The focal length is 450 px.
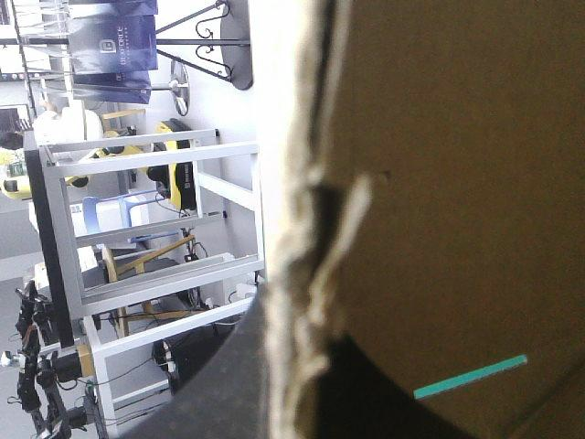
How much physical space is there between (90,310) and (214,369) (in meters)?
2.652

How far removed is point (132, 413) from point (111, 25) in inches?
101.34

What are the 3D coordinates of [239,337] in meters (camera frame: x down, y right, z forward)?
(0.027, -0.010, 0.088)

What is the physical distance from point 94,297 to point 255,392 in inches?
108.09

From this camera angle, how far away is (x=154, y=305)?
3.642m

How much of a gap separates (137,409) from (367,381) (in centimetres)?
307.2

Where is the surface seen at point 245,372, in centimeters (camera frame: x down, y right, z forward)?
(2.9, -0.7, 7.6)

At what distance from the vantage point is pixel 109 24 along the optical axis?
10.554ft

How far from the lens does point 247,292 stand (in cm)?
323.1

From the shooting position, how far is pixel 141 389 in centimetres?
277.3

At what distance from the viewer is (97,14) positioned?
3182 mm

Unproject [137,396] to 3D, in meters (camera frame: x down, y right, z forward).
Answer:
(1.199, -0.910, 2.742)

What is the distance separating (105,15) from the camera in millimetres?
3196

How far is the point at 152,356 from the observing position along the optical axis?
2828mm

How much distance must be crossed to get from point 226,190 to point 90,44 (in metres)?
1.411

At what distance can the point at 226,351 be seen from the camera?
0.272 feet

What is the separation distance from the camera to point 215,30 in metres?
3.448
